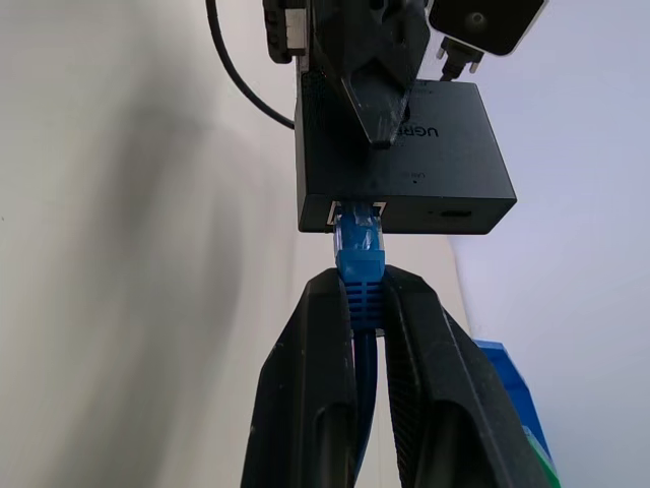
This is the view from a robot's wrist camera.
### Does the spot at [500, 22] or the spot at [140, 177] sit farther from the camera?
spot at [140, 177]

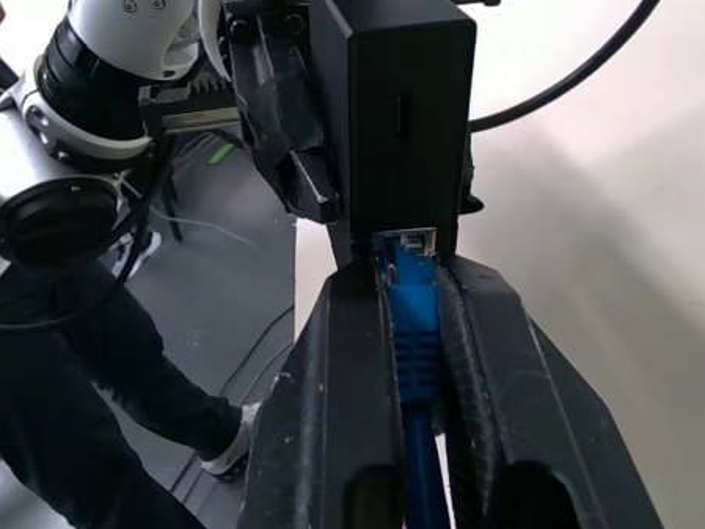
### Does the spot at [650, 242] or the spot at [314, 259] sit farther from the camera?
spot at [314, 259]

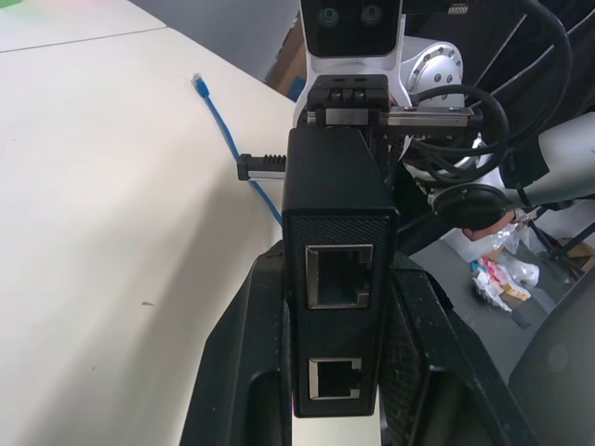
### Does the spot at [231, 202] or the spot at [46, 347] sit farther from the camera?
spot at [231, 202]

